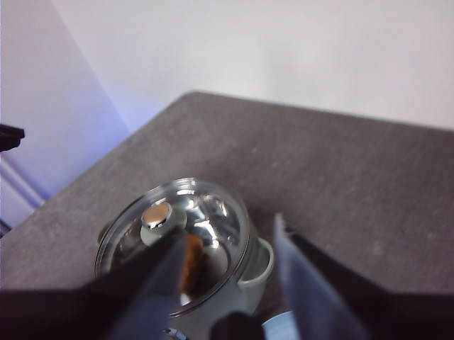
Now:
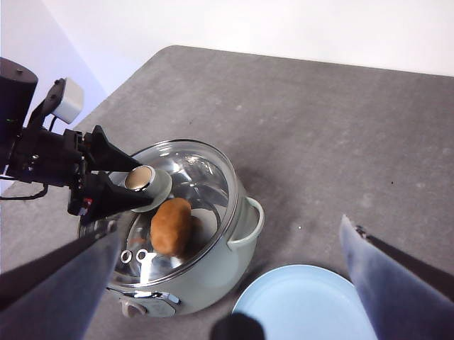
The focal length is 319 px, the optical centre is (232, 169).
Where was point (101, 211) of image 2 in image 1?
moved
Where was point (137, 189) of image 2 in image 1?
[153, 224]
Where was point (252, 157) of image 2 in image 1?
[264, 199]
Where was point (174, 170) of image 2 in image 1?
[189, 207]
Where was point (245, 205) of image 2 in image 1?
[256, 245]
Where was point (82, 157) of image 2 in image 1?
moved
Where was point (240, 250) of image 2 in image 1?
[250, 291]
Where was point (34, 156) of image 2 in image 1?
moved
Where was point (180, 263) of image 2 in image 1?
[189, 300]
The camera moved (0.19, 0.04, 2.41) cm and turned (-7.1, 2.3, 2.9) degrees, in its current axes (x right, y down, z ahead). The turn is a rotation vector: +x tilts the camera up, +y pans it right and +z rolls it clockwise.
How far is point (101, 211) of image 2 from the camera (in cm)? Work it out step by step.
Same point in image 1: it moved, so can't triangulate
Depth ≈ 38.6 cm
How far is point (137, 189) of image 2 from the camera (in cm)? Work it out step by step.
Same point in image 1: (153, 224)
Lens distortion: small
Corrected for the turn = (153, 224) rotated by (7.1, -2.3, -2.9) degrees = (142, 189)
Parallax in x = 142 − 137 = 5 px, too small to triangulate
Depth ≈ 40.9 cm
